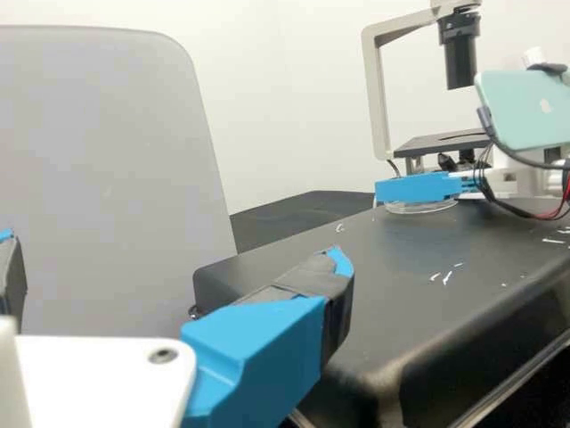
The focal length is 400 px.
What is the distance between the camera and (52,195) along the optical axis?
0.329m

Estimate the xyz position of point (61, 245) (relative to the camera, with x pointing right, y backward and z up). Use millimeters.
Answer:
(-183, -334, -25)

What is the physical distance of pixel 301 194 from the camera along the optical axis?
1.257 meters

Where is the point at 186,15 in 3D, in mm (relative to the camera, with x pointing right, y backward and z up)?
(-253, -1058, 524)

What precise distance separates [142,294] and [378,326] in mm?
239

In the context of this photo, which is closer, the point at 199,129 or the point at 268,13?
the point at 199,129

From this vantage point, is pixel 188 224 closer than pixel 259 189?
Yes

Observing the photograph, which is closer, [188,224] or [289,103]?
[188,224]

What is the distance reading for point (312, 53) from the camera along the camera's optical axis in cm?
118.9

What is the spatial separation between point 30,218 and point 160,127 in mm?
135

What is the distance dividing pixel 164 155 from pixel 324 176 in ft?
3.017

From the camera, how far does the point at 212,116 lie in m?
1.120

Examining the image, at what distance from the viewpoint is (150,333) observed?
37.7 centimetres

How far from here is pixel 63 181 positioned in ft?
1.096

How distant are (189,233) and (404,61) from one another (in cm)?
82.4

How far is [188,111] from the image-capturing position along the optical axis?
1.314 feet

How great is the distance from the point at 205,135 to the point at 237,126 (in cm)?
77.7

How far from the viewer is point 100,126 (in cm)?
35.0

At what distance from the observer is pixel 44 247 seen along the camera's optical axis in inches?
12.87

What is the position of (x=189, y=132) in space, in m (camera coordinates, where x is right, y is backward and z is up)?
(-0.094, -0.402, 0.083)

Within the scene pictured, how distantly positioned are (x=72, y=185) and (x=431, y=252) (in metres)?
0.301
